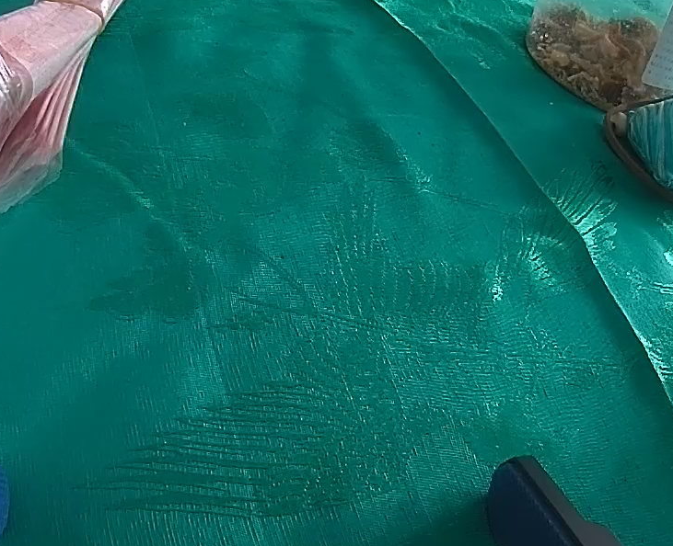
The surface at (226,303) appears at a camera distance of 13.3 cm.
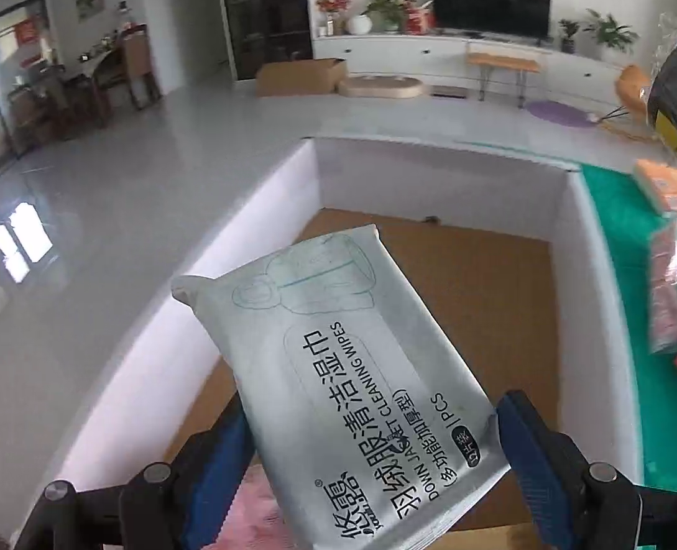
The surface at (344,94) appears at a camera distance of 252.7 cm.
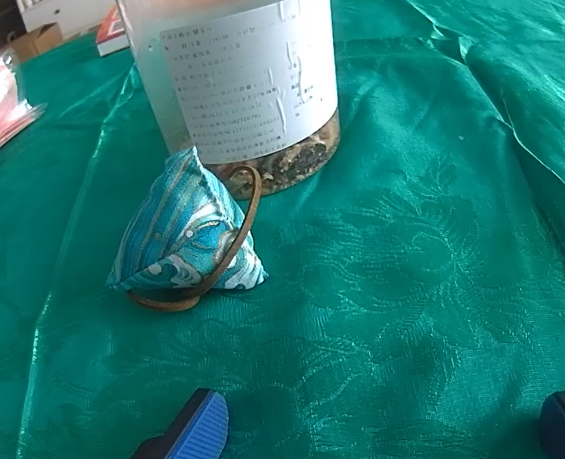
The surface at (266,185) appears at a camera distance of 17.1 cm.
